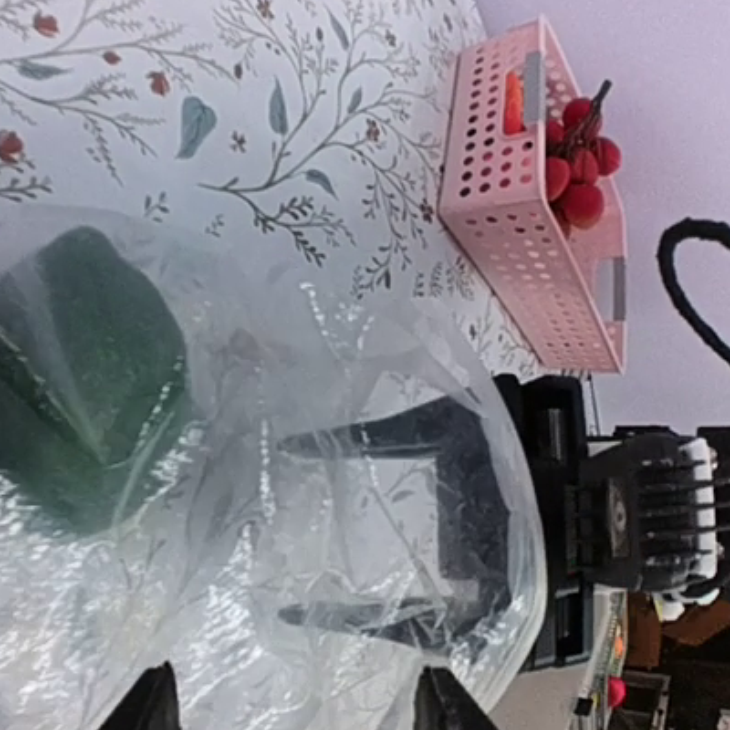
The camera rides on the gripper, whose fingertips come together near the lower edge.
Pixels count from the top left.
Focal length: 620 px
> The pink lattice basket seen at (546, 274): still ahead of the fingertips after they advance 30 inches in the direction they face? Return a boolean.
False
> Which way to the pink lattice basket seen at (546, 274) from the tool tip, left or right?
The pink lattice basket seen at (546, 274) lies to the gripper's right.
